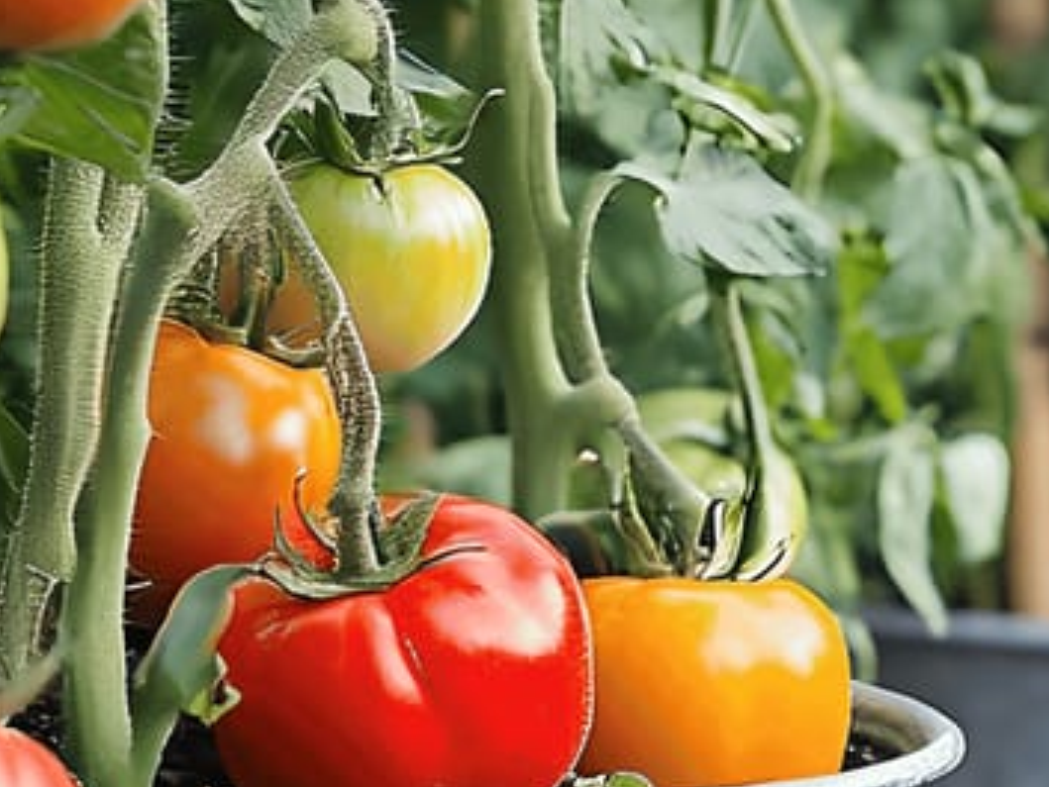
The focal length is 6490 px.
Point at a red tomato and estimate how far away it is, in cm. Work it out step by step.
Position in the image: (417, 675)
Opposite edges: (218, 729), (586, 631)
Size in the image = sqrt((586 - 218)**2 + (729 - 631)**2) = 381 px
Physical size ~ 8.2 cm
Distance from the camera = focal length * physical size / size in the image = 6490 * 8.2 / 381 = 139.7 cm
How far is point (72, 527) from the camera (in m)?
1.410
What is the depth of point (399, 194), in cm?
144.8
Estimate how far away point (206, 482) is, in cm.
143.5
